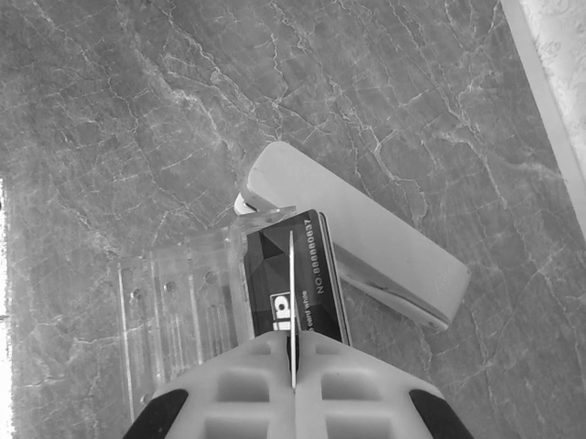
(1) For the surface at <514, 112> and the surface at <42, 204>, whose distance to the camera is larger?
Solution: The surface at <514, 112>.
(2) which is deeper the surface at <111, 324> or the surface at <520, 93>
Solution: The surface at <520, 93>.
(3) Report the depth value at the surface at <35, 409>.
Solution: 20.2 centimeters.
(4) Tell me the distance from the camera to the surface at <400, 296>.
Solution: 20.7 centimeters.
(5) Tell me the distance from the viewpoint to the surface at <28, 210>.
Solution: 22.3 centimeters.
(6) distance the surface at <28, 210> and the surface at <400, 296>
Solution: 23.5 centimeters.
